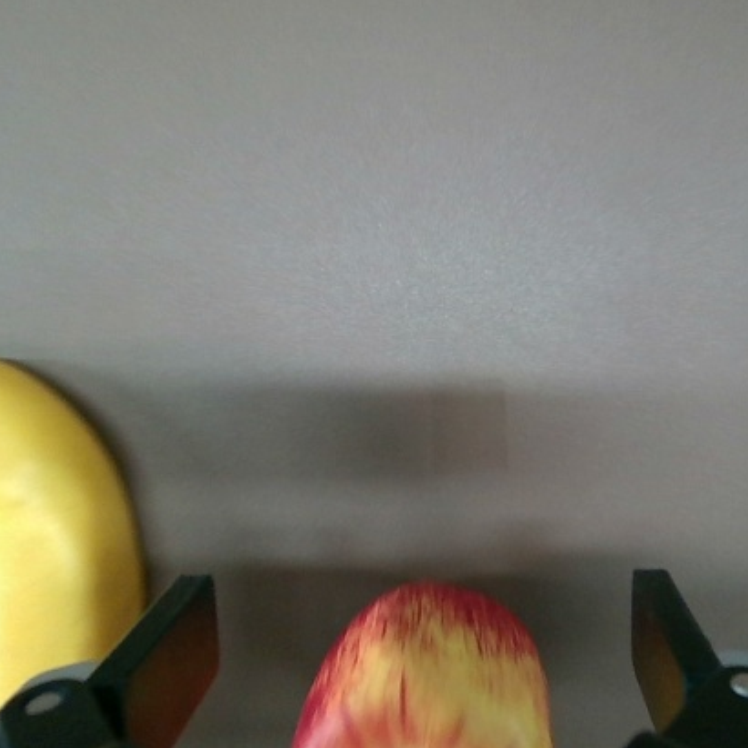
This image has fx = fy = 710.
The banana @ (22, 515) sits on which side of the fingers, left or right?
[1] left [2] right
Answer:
1
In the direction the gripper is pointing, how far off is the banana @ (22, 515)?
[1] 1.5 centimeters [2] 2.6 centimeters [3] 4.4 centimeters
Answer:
2
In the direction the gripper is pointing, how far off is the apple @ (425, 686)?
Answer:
0.8 centimeters
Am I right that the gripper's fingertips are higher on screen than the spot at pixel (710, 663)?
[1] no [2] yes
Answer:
2
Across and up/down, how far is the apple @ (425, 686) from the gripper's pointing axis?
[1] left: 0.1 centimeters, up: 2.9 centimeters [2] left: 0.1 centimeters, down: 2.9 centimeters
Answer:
2
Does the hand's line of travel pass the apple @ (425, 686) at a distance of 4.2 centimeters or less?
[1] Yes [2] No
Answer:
1
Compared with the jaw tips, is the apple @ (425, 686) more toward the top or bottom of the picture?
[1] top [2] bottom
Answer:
2
